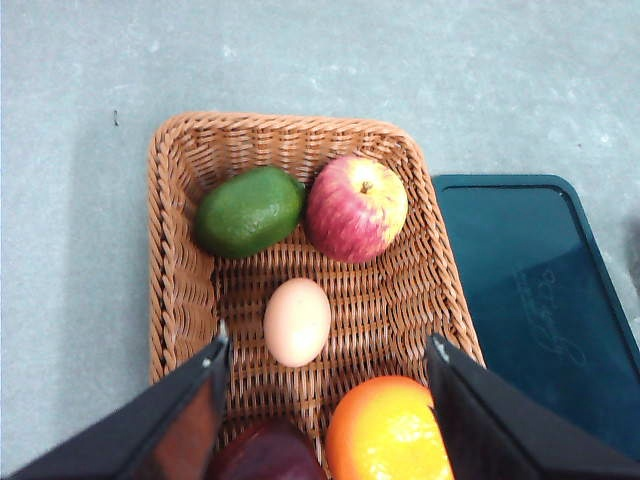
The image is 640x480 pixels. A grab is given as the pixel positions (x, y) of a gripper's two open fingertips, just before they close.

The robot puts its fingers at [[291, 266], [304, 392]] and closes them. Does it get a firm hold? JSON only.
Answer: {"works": true}

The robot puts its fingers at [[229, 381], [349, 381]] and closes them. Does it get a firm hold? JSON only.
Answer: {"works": false, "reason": "slips"}

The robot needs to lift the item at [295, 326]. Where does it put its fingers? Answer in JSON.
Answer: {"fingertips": [[245, 323], [338, 329]]}

